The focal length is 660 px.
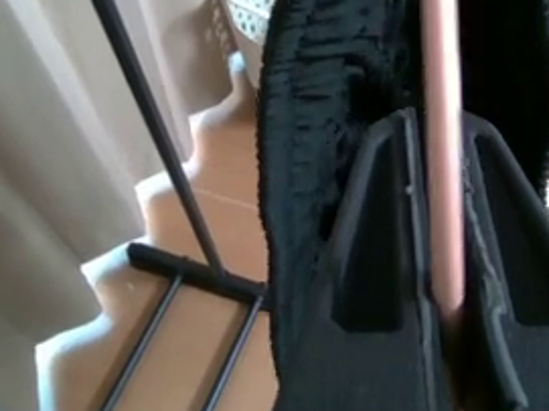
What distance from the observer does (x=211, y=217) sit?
142.5 cm

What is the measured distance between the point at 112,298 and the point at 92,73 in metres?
0.444

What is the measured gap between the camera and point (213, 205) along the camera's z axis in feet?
4.730

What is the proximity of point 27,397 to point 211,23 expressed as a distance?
78.1cm

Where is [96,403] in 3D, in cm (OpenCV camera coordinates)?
(-30.6, 34.8, 125.2)

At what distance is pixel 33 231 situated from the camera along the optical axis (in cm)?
110.2

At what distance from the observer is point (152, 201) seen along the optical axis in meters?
1.472

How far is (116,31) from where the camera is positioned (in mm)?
745

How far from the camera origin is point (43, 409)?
4.133 feet

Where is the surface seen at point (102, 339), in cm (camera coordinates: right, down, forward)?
(-31.3, 24.8, 132.0)

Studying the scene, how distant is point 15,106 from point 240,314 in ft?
1.828

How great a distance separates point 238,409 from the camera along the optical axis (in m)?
1.198

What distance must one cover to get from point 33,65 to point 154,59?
0.322m

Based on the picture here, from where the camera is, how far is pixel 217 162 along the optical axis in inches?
59.22

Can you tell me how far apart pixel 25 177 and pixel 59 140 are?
3.14 inches

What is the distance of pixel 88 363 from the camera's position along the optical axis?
1296mm

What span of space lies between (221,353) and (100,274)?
0.310 metres

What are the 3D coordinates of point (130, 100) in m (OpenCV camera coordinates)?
(-0.258, -0.195, 1.261)
